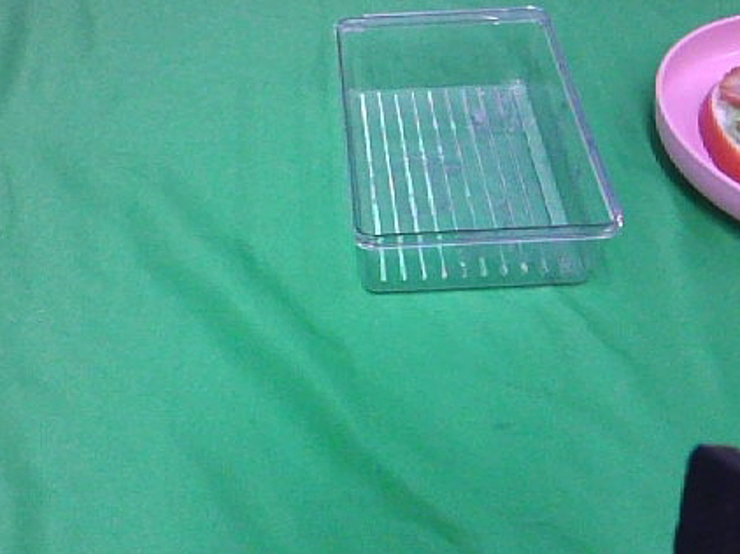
Q1. Is the green cloth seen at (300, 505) left or right of the gripper, and by how much?
A1. left 10 mm

Q2. tcp to the green cloth along the approach axis, how far
A2. 223 mm

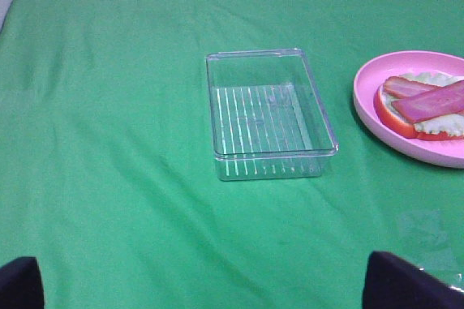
Q3. Is the green cloth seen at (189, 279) left or right of the gripper, and by how much?
A3. left 10 mm

Q4. tcp to the green cloth along the approach axis, how far
A4. 223 mm

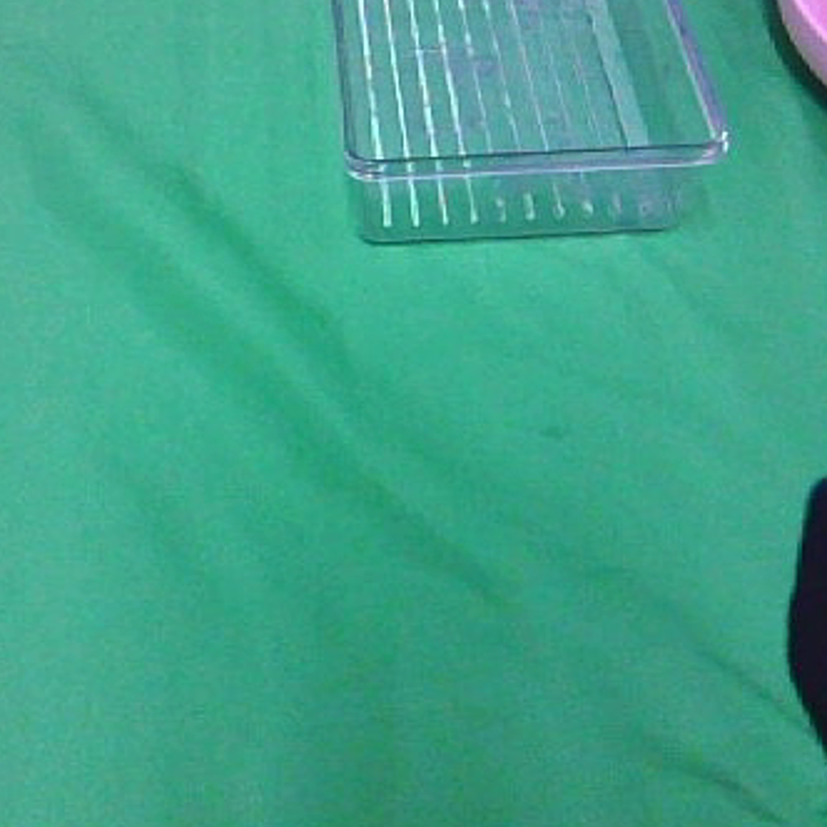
Q5. Is the green cloth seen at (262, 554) left or right of the gripper, and by how much?
A5. left 8 mm

Q6. tcp to the green cloth along the approach axis, how far
A6. 223 mm

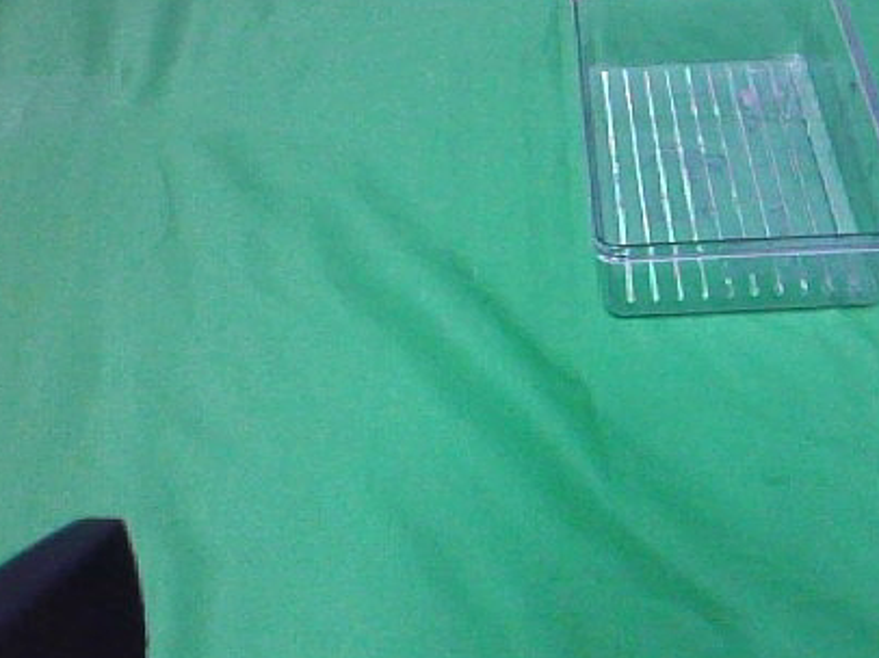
Q7. Is the green cloth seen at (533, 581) left or right of the gripper, and by how much?
A7. left 10 mm

Q8. tcp to the green cloth along the approach axis, how far
A8. 222 mm

